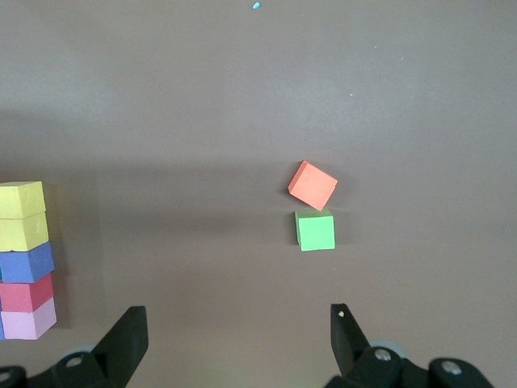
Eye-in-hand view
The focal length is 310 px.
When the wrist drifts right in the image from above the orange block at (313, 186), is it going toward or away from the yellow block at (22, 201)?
Away from
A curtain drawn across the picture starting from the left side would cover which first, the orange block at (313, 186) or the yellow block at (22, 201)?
The yellow block
